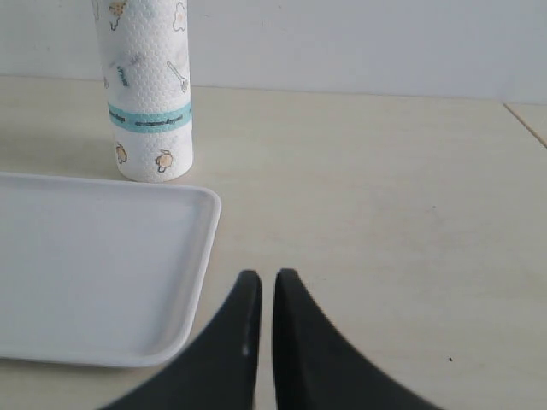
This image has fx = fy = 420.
<question>Along the tool's pointing axis, how far past the tip is the printed paper towel roll at (141, 33) (millimetres)?</question>
<answer>About 286 mm</answer>
<question>Along the tool's pointing axis, how far past the tip is the white tray at (105, 258) (millimetres)?</question>
<answer>About 212 mm</answer>
<question>Wrist camera view: which way, up or down, to aim the gripper at the printed paper towel roll at (141, 33)?</question>
<answer>Up</answer>
<question>Which way is the printed paper towel roll at (141, 33), left or right of the gripper jaws?</question>
<answer>Left</answer>
